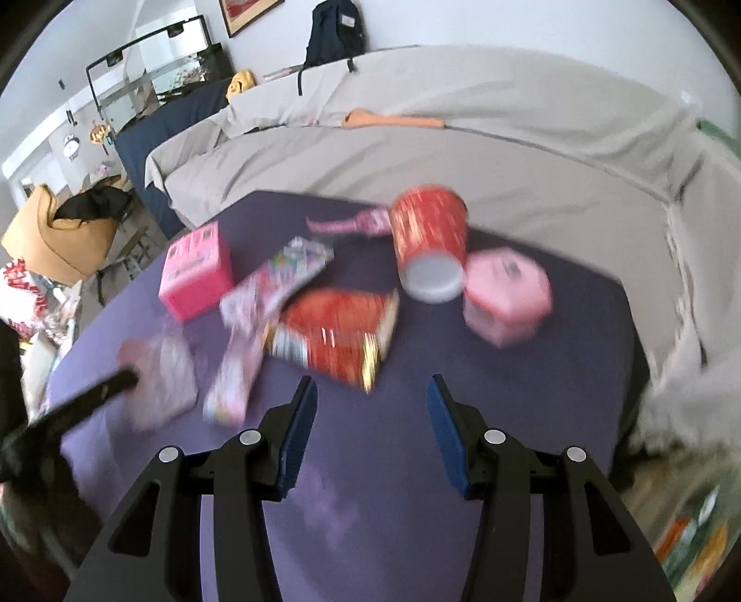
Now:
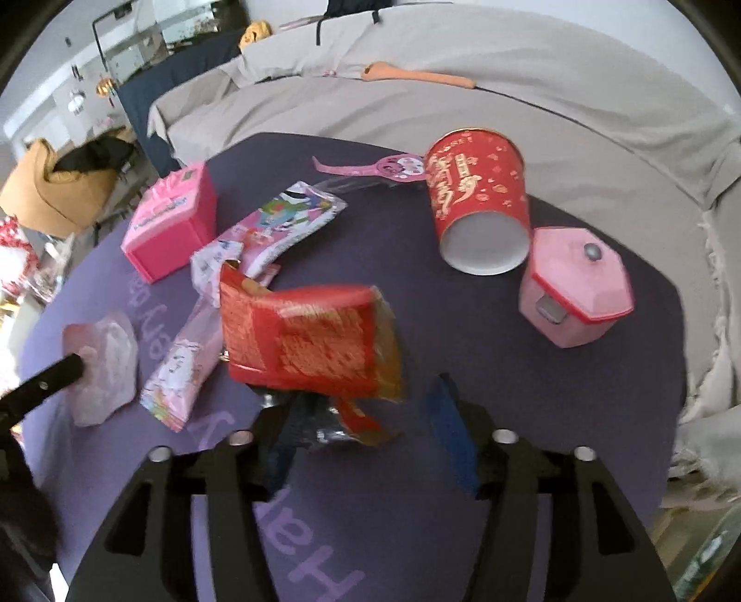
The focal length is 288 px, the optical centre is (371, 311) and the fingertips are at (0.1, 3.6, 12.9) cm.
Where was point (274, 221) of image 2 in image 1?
[281, 270]
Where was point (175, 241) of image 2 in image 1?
[204, 288]
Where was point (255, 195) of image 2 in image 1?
[261, 249]
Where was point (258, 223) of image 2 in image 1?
[269, 272]
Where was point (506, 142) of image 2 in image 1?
[446, 193]
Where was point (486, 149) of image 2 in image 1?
[430, 202]
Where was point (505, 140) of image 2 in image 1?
[445, 191]
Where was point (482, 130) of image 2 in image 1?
[428, 186]
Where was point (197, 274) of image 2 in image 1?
[226, 313]
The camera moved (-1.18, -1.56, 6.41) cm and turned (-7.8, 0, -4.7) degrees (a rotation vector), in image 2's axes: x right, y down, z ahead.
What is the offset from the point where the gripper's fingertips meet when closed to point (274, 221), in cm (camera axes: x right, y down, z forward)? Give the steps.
Match in image 1: (281, 270)
Lens distortion: too large to triangulate
Depth ≈ 18.9 cm
Right of the camera ≈ -6.9 cm
Down from the camera ≈ -6.4 cm
From the fingertips = (right, down, depth) - fingertips = (-6.9, -6.4, 18.9) - (0.1, 3.6, 12.9) = (-7.0, -10.0, 6.0) cm
Would closing now pinch that exact spot? no
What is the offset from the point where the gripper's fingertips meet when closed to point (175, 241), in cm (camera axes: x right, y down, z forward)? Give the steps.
Match in image 1: (204, 288)
Lens distortion: too large to triangulate
Depth ≈ 17.3 cm
Right of the camera ≈ -14.6 cm
Down from the camera ≈ -5.2 cm
From the fingertips = (right, down, depth) - fingertips = (-14.6, -5.2, 17.3) - (0.1, 3.6, 12.9) = (-14.7, -8.8, 4.4) cm
Would closing now pinch that exact spot? no
